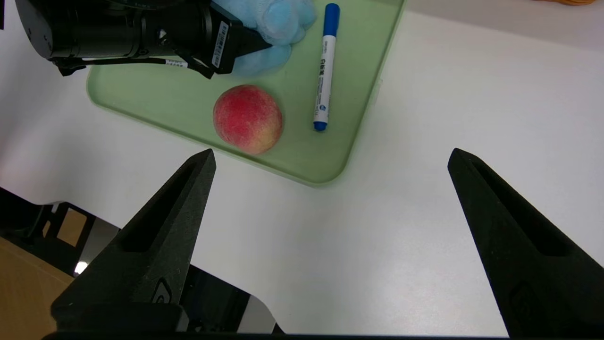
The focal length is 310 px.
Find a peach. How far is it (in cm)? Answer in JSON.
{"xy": [248, 118], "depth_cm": 30.4}
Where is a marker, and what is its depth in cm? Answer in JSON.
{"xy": [323, 72], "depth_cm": 34.3}
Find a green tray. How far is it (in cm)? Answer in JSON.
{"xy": [162, 95], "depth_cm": 40.6}
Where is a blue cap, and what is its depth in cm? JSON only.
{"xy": [330, 18], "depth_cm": 34.7}
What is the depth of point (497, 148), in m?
0.313
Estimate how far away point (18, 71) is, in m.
0.470
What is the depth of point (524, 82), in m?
0.313
